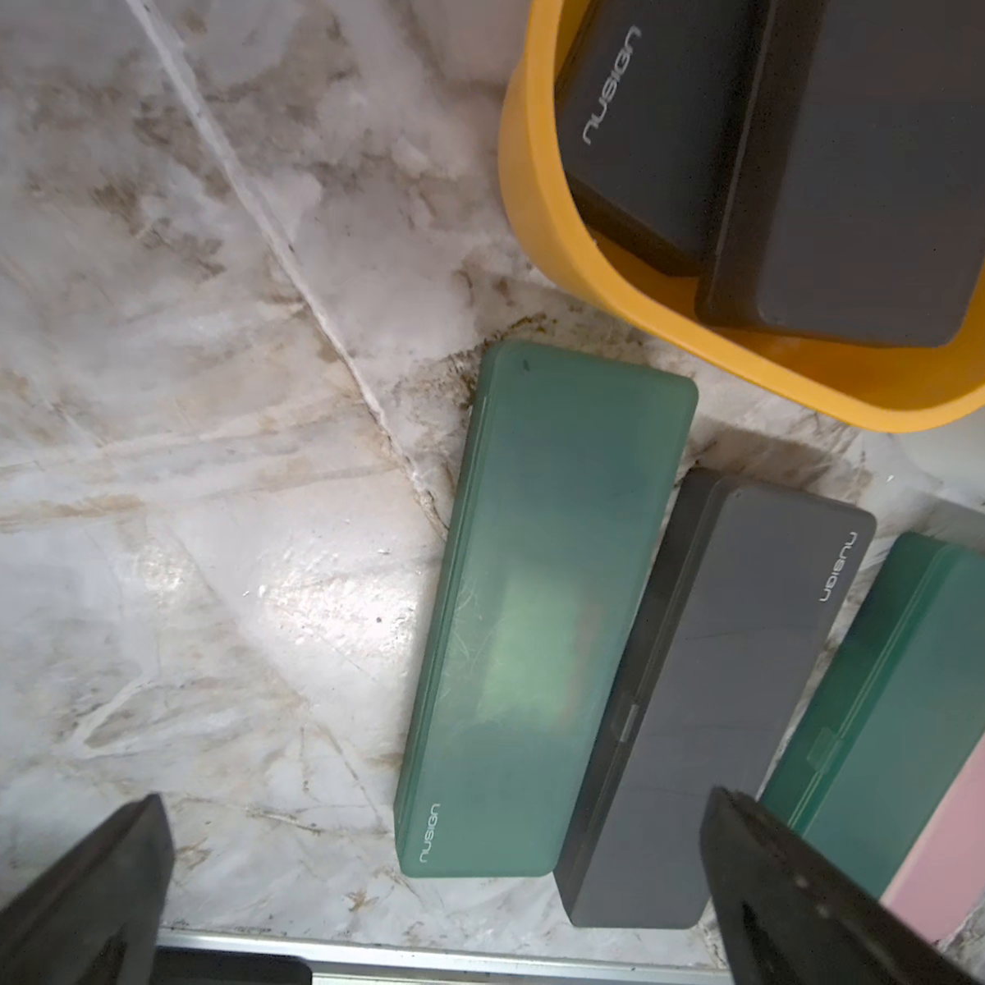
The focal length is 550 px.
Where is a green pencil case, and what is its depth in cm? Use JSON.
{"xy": [579, 425], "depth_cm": 17.7}
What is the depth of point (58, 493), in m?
0.179
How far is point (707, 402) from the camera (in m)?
0.211
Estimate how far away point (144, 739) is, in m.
0.210
